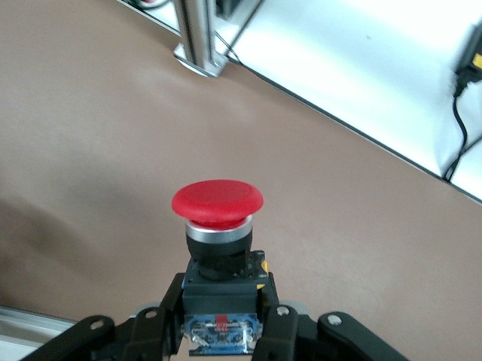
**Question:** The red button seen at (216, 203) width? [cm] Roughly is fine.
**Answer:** 4 centimeters

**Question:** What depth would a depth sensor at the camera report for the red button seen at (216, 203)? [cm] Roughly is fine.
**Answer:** 12 centimeters

